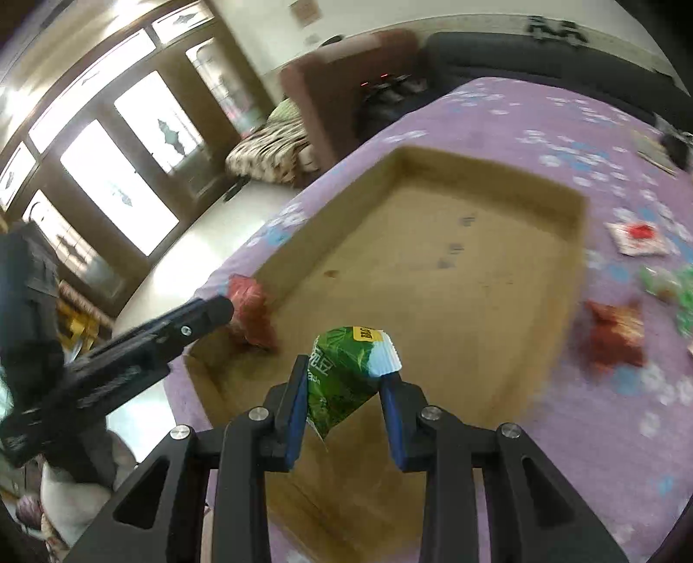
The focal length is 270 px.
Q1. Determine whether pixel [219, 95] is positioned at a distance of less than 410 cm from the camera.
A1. yes

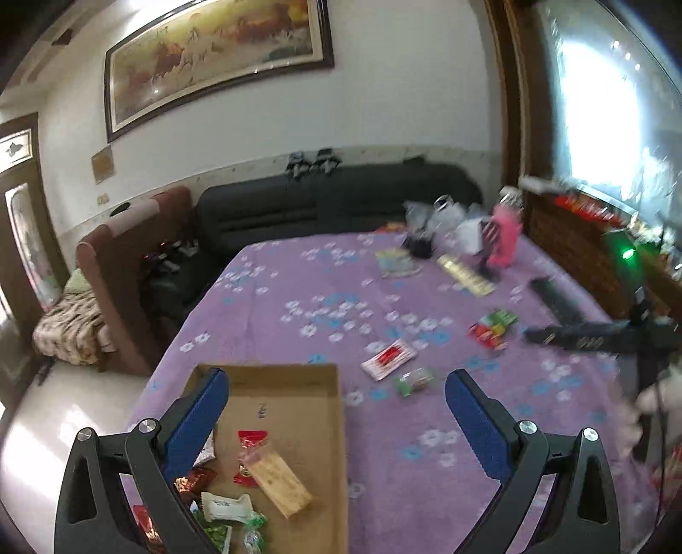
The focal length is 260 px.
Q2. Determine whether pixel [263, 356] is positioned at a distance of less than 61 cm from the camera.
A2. yes

